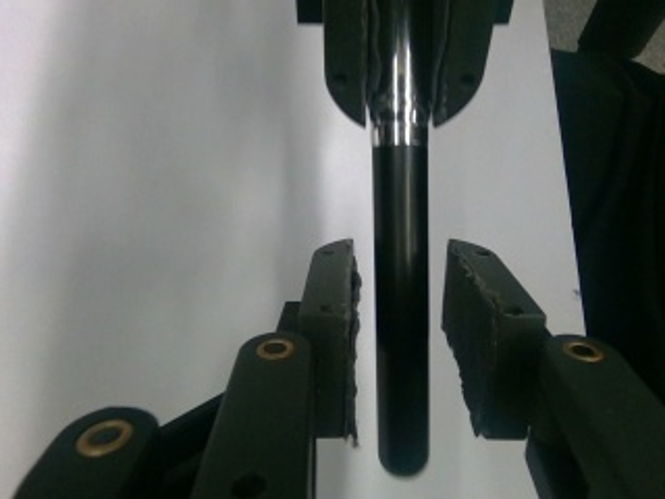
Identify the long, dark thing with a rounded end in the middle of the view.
A cylindrical rod or handle
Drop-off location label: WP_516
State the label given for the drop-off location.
The drop-off location label is WP_516.
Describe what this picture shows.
Dark robot jaws at the bottom sit on either side of a black and silver rod-shaped object, which another set of jaws holds at the top, over a white surface.
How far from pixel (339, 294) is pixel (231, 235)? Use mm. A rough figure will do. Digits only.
88
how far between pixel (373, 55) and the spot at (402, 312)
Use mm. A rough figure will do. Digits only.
49
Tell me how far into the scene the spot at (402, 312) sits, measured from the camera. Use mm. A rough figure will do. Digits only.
83
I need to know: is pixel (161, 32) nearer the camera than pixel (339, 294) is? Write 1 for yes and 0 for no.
0
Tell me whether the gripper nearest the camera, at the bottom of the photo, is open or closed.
Open
